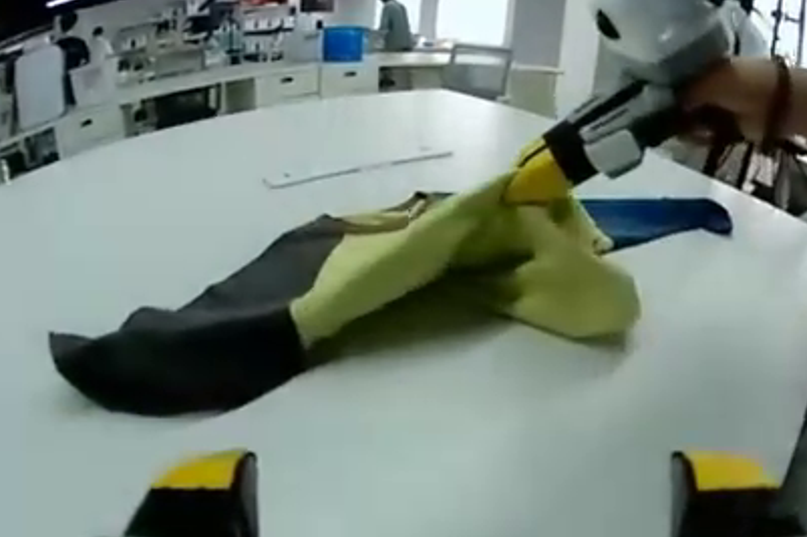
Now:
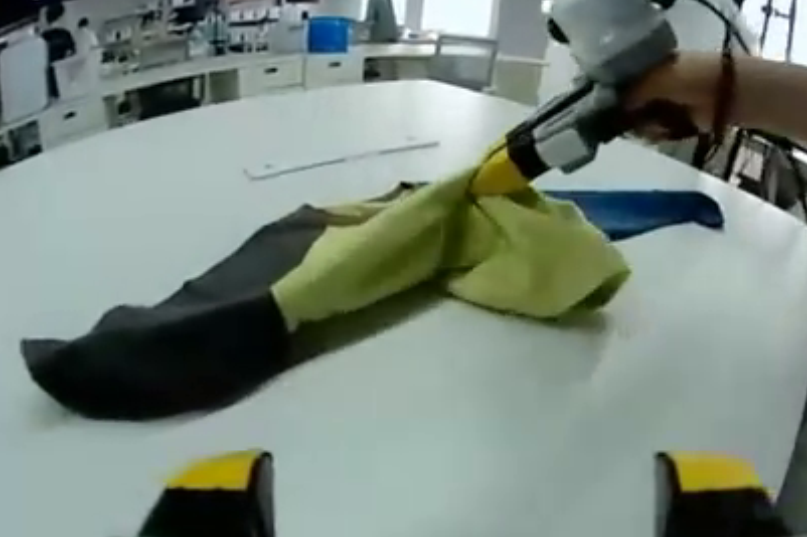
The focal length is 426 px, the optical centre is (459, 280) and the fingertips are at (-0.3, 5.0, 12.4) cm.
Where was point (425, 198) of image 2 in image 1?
[453, 207]
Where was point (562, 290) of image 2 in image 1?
[575, 301]
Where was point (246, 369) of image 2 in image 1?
[263, 371]
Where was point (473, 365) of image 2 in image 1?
[490, 374]
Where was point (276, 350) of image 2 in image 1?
[296, 354]
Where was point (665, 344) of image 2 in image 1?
[672, 352]
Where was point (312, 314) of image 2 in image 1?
[334, 321]
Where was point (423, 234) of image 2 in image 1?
[450, 244]
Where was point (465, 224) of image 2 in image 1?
[491, 234]
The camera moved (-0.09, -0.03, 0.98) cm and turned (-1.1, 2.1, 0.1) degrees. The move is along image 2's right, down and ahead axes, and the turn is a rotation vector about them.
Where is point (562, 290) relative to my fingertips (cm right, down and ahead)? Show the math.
Match in image 1: (575, 301)
Lens distortion: small
Corrected for the turn = (575, 301) rotated by (1.1, -2.1, -0.1) degrees = (558, 292)
Disparity in x = 558 - 562 = -4 px, too small to triangulate
Depth ≈ 27.7 cm
Right of the camera ≈ 6.9 cm
Down from the camera ≈ 0.6 cm
Offset = (right, down, depth) - fingertips = (6.9, 0.6, 27.7) - (-0.3, 5.0, 12.4) = (7.2, -4.4, 15.3) cm
Is that point where the fingertips would close? no
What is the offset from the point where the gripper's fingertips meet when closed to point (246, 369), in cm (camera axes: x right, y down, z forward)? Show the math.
Match in image 1: (263, 371)
Lens distortion: too large to triangulate
Depth ≈ 21.2 cm
Right of the camera ≈ -11.8 cm
Down from the camera ≈ 4.9 cm
Offset = (right, down, depth) - fingertips = (-11.8, 4.9, 21.2) - (-0.3, 5.0, 12.4) = (-11.5, -0.1, 8.8) cm
Is that point where the fingertips would close? no
